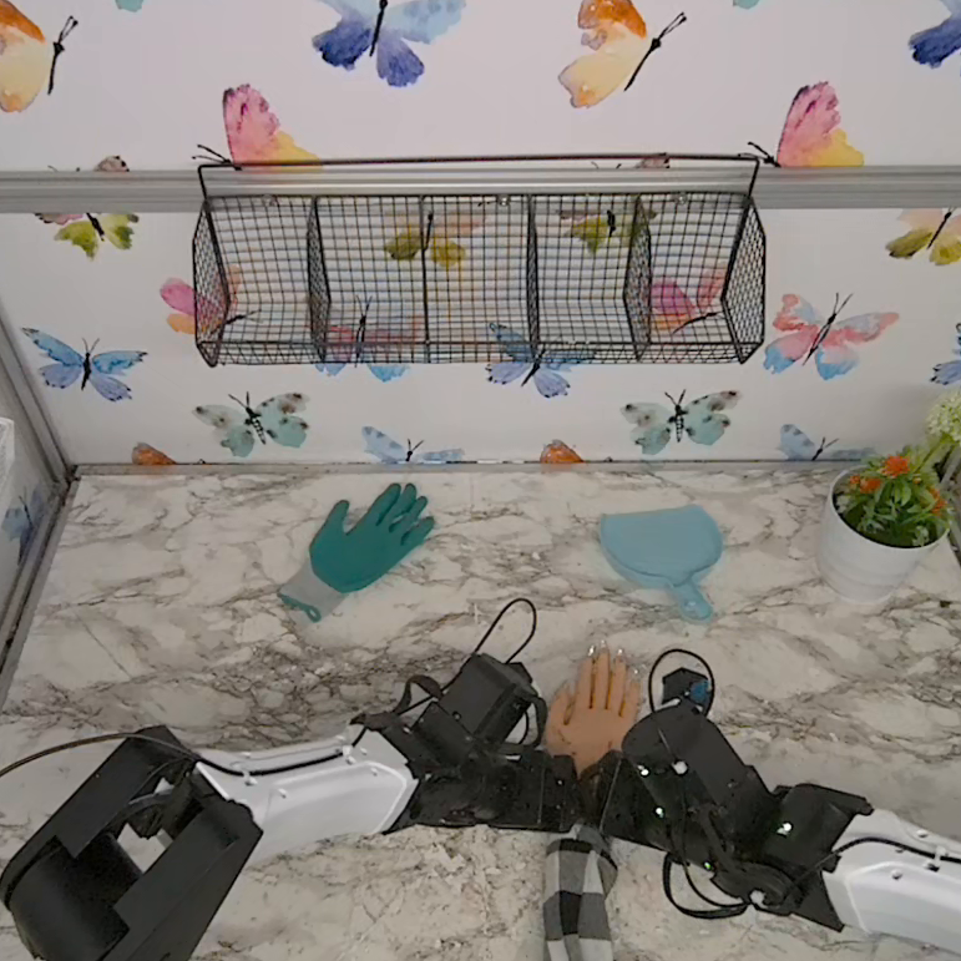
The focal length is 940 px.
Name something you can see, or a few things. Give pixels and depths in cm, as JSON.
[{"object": "green grey work glove", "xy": [344, 559], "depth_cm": 113.5}, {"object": "artificial green flowering plant", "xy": [880, 496], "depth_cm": 97.1}, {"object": "white plant pot", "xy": [886, 535], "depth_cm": 103.1}]
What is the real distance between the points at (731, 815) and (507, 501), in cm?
62.8
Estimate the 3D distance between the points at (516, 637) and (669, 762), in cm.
44.4
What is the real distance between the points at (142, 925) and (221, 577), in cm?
70.1
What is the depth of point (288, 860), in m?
0.905
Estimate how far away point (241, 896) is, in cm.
88.5
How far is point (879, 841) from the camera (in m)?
0.560
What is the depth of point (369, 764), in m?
0.626
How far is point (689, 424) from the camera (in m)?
1.230
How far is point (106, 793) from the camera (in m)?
0.501
